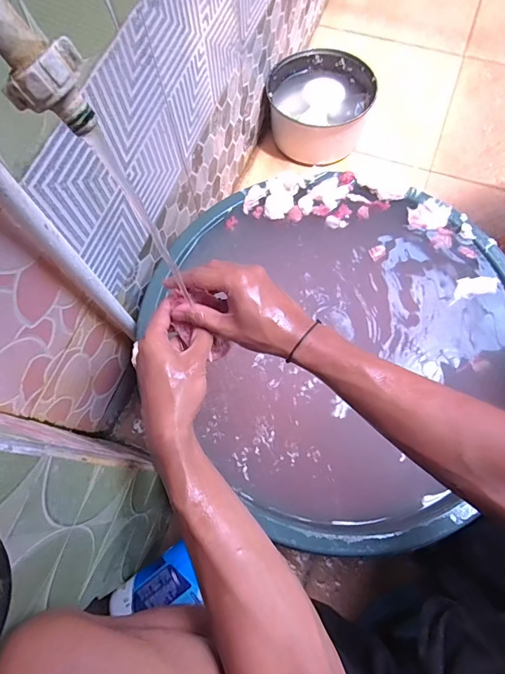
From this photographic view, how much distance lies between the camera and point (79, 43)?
1.293ft

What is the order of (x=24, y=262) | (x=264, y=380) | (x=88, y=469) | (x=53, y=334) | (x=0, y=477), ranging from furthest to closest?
(x=264, y=380) → (x=53, y=334) → (x=24, y=262) → (x=88, y=469) → (x=0, y=477)

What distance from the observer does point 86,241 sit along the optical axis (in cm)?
50.0

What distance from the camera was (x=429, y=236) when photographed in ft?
2.085

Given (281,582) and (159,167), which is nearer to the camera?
(281,582)

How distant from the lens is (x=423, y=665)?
38.6 centimetres

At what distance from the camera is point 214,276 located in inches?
15.93

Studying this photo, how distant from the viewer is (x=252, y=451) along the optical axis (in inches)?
21.65

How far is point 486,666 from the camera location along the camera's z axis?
0.352 m

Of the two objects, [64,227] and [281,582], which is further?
[64,227]

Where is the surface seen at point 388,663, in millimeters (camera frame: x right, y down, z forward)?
(126, 301, 392)

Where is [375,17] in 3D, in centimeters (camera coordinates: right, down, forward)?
(33.2, -86.0, 114.4)

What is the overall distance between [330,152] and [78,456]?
2.631ft

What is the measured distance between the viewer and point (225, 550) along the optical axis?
13.49 inches

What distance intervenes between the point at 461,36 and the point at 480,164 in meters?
0.393

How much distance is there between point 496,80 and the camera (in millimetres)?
1000

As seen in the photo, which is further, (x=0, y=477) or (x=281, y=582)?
(x=281, y=582)

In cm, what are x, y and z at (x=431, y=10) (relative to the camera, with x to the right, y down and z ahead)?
(46.8, -85.6, 111.2)

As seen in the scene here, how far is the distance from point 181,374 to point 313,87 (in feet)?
2.709

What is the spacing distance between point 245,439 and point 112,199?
346mm

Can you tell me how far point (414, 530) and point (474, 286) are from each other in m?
0.341

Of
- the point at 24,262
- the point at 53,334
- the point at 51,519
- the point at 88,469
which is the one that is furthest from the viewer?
the point at 53,334

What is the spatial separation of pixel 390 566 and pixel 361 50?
45.99 inches
